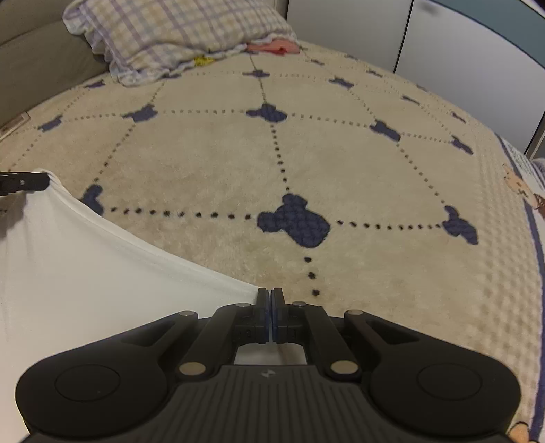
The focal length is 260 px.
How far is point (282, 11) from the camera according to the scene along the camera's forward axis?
4.138 feet

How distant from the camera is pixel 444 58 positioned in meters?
0.890

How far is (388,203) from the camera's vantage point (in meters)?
0.261

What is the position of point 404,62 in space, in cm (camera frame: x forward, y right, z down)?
(105.1, 70.5, -84.9)

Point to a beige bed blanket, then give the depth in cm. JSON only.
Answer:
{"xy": [236, 162], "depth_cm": 27.3}

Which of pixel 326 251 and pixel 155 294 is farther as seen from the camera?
pixel 326 251

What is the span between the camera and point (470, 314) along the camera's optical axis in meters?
0.173

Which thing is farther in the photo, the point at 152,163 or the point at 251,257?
the point at 152,163

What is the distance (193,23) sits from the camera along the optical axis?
0.502 metres

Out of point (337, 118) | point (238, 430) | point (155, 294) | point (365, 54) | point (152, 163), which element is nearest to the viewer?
point (238, 430)

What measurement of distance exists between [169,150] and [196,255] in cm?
15.5

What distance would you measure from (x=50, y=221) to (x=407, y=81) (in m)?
1.032

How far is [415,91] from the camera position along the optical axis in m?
0.656

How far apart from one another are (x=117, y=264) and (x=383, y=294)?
0.207 meters

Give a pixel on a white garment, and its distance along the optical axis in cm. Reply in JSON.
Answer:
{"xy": [81, 273], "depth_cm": 15.8}

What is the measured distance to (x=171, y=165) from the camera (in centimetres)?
25.8

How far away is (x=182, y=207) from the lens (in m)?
0.217

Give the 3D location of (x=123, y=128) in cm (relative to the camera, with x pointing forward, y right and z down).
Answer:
(31.3, -21.5, -13.8)

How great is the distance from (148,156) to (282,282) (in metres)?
0.208
